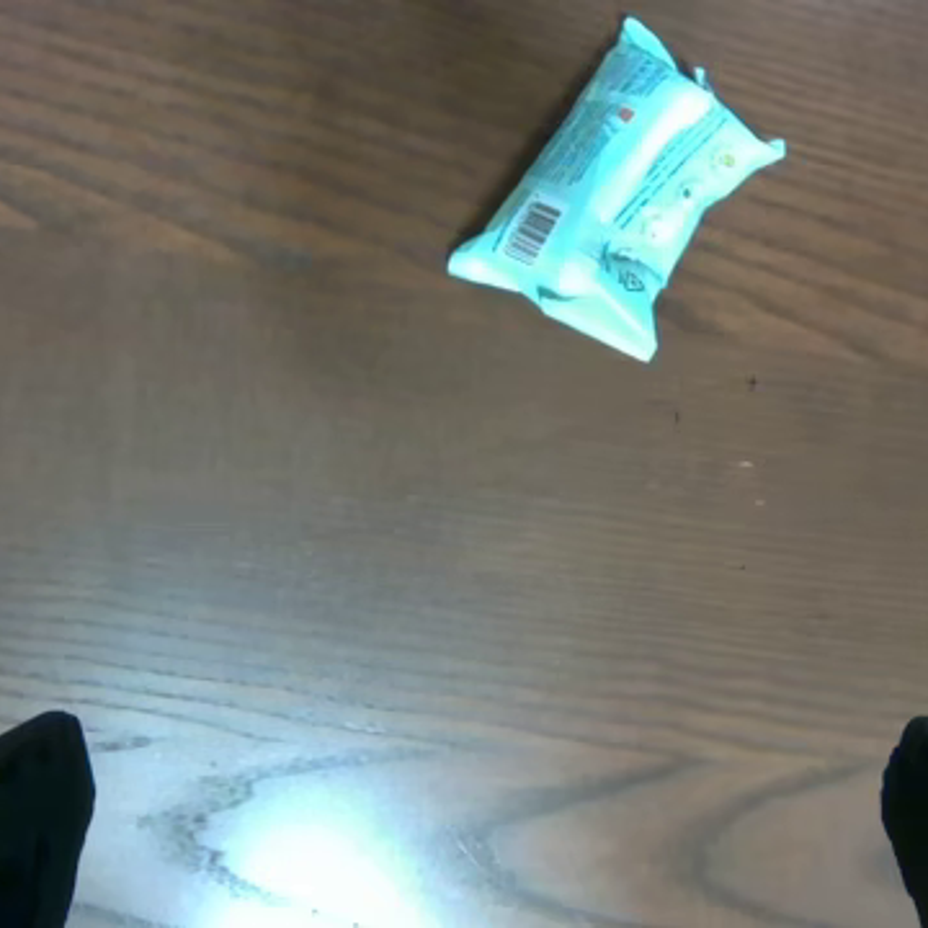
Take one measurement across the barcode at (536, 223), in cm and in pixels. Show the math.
True size: about 2.2 cm
Endpoints: (518, 258), (547, 204)
Apparent size = sqrt((547 - 518)^2 + (258 - 204)^2) = 61 px
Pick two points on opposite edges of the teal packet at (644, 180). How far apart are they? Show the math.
True size: about 10.6 cm
Endpoints: (547, 312), (711, 91)
Apparent size = sqrt((711 - 547)^2 + (312 - 91)^2) = 275 px
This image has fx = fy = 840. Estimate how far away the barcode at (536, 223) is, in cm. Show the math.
Distance from the camera = focal length * true size / apparent size = 840 * 2.2 / 61 = 30.3 cm
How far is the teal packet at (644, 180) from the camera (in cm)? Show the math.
Distance from the camera = focal length * true size / apparent size = 840 * 10.6 / 275 = 32.4 cm
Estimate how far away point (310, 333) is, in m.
0.324
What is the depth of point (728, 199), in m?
0.362
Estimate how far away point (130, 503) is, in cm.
31.0
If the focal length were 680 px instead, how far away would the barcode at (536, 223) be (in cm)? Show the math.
Distance from the camera = focal length * true size / apparent size = 680 * 2.2 / 61 = 24.5 cm
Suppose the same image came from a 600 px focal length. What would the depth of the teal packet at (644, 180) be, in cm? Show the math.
Distance from the camera = focal length * true size / apparent size = 600 * 10.6 / 275 = 23.1 cm
